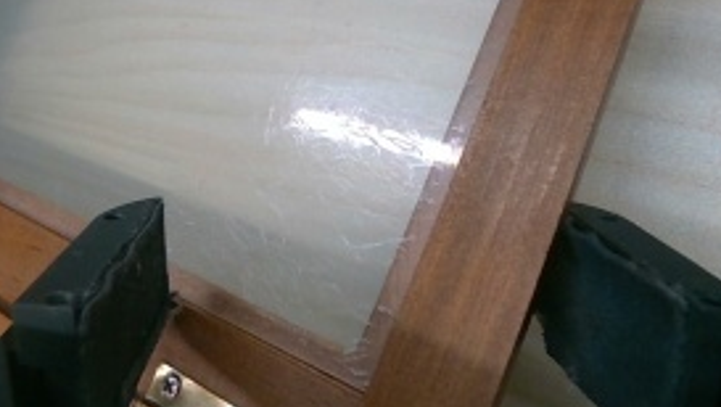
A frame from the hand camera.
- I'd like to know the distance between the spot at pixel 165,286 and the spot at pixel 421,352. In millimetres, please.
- Estimated: 43 millimetres.
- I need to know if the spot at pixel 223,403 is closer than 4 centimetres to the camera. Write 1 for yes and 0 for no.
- 0
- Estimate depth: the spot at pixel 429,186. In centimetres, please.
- Depth: 14.4 centimetres.
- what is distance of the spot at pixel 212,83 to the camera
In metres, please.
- Roughly 0.182 metres.
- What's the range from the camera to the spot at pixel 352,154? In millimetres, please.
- 157 millimetres.
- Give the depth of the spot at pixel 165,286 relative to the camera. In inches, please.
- 3.6 inches.
